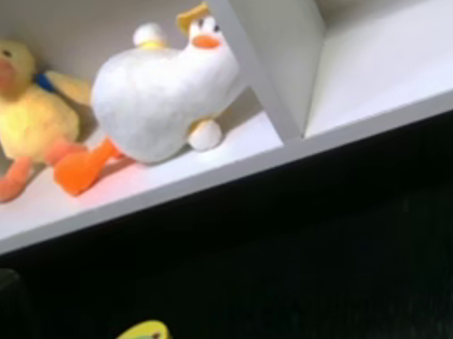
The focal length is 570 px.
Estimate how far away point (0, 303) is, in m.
0.09
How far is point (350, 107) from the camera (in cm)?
33.0
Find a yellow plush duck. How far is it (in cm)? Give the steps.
Position in the image: (28, 114)
Opposite edges: (27, 185), (29, 53)
Size in pixels = √((29 − 27)² + (185 − 53)²) = 132 px
Real size ≈ 11.3 cm
Distance = focal length × real size / size in pixels = 570 × 11.3 / 132 = 48.8 cm
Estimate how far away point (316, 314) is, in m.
0.33
